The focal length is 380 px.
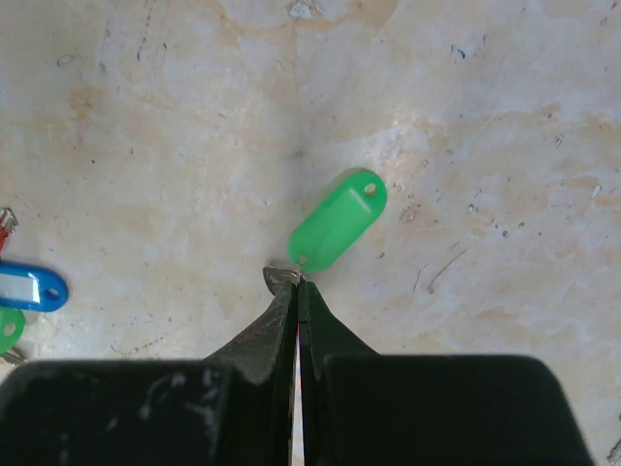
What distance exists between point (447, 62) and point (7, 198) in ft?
0.601

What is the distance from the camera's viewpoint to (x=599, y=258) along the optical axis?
171mm

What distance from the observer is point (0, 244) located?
161 mm

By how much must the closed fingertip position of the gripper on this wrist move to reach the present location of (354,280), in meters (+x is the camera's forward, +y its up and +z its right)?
(0.026, 0.000, 0.024)

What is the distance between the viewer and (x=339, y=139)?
0.148m

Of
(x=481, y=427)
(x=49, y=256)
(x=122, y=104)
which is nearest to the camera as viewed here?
(x=481, y=427)

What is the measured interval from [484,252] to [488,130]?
0.054 meters

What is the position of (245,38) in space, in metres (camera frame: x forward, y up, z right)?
(0.133, 0.070, -0.023)

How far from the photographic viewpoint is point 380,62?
0.448 feet

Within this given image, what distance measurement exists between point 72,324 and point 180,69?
133 mm

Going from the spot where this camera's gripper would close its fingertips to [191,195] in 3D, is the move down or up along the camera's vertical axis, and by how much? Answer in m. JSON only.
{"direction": "up", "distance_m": 0.037}

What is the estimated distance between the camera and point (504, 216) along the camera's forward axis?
0.531 ft

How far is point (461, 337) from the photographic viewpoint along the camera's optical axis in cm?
18.9

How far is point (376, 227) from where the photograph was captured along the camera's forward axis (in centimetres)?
16.4

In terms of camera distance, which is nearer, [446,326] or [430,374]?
[430,374]

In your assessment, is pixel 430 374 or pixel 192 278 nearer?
pixel 430 374

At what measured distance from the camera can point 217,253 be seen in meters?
0.168

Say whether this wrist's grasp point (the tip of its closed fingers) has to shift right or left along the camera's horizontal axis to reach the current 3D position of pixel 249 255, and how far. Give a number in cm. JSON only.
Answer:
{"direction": "left", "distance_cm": 2.3}

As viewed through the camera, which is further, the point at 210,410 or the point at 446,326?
the point at 446,326

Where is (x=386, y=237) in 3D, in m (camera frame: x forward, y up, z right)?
(0.166, -0.001, 0.033)

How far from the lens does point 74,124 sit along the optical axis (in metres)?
0.144

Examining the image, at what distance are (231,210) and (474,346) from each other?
0.452 ft

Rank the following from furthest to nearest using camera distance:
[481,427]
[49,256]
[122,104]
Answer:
[49,256]
[122,104]
[481,427]

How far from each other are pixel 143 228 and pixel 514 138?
157 mm

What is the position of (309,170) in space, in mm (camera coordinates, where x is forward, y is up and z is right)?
(153, 26, -1)

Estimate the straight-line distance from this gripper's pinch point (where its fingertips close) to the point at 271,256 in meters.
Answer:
0.027

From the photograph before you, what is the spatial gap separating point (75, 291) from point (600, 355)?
0.863 ft
